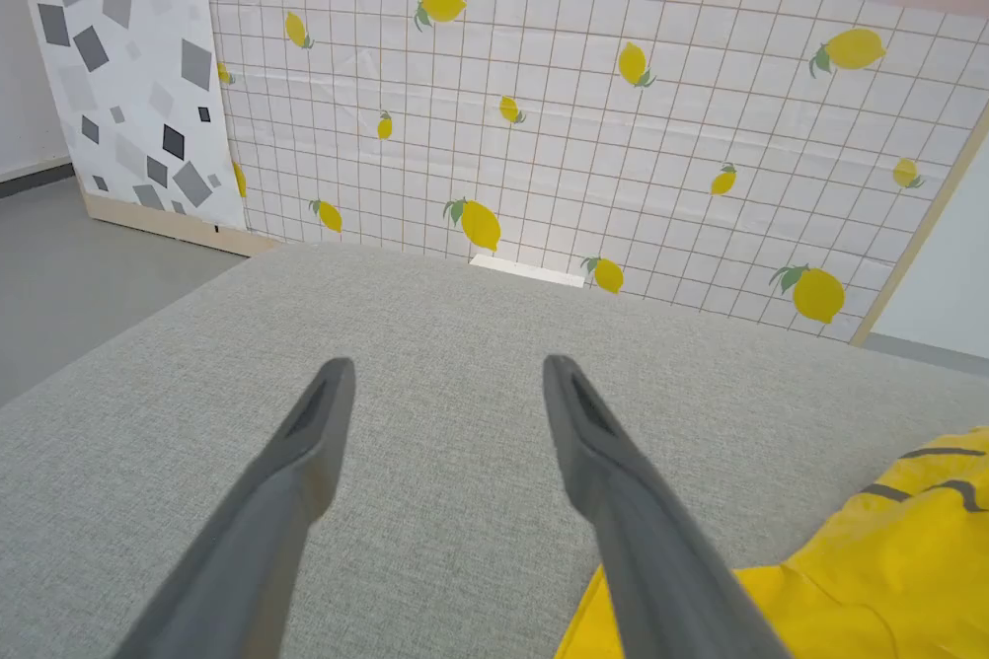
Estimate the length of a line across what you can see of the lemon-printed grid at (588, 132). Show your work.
Real size ≈ 120.1 cm
Edges: (235, 84), (943, 182)
Size in pixels = √((943 − 235)² + (182 − 84)²) = 715 px
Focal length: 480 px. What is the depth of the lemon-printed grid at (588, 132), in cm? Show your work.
Depth = focal length × real size / size in pixels = 480 × 120.1 / 715 = 80.6 cm
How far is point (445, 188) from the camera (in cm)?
92.1
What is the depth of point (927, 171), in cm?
64.6
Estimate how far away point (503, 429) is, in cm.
25.3
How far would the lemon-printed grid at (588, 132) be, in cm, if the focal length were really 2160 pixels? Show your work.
Depth = focal length × real size / size in pixels = 2160 × 120.1 / 715 = 362.8 cm
